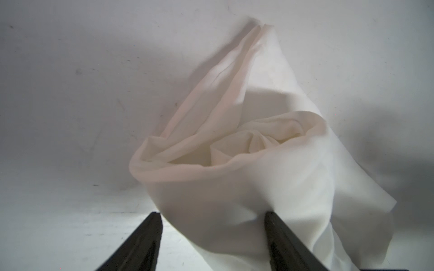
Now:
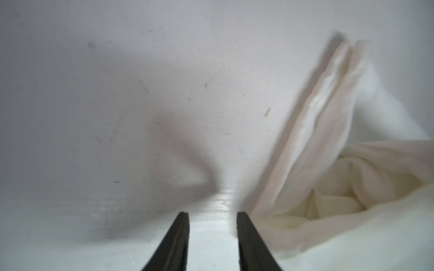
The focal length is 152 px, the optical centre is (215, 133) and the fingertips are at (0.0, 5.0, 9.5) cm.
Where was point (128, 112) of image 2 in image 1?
[108, 126]
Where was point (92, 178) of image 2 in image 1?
[73, 181]
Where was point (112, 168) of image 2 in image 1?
[92, 173]
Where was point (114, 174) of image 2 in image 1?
[93, 178]
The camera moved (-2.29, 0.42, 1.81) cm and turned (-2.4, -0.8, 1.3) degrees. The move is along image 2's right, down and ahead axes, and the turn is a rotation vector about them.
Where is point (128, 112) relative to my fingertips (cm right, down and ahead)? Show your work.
In image 1: (108, 126)
Lens distortion: small
Corrected for the turn = (108, 126) rotated by (2.4, 0.8, -1.3) degrees = (111, 122)
Shift in x = 111 - 128 = -17 px
Pixels from centre = 111 - 215 = -104 px
Depth = (focal length * move right - pixels from centre * move ahead) / shift = (152 * (-2.29) - (-104) * 1.81) / (-17) = (-348.08 - (-188.24)) / (-17) = -159.84 / (-17) = 9.4 cm
Right of the camera = (x - centre x) * depth / focal length = (128 - 215) * 9.4 / 152 = -5.4 cm
Down from the camera = (y - centre y) * depth / focal length = (112 - 133) * 9.4 / 152 = -1.3 cm
From the fingertips = (right, down, depth) - fingertips = (-5.4, -1.3, 9.4) - (0.0, 5.0, 9.5) = (-5.4, -6.3, -0.1) cm
Between the fingers? no
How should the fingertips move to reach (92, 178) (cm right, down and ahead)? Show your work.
In image 1: (73, 181)
Lens distortion: small, but non-square pixels can throw off triangulation
Estimated depth: about 8.8 cm
Right of the camera = (x - centre x) * depth / focal length = (92 - 215) * 8.8 / 152 = -7.1 cm
Down from the camera = (y - centre y) * depth / focal length = (178 - 133) * 8.8 / 152 = 2.6 cm
From the fingertips = (right, down, depth) - fingertips = (-7.1, 2.6, 8.8) - (0.0, 5.0, 9.5) = (-7.1, -2.4, -0.7) cm
Between the fingers? no
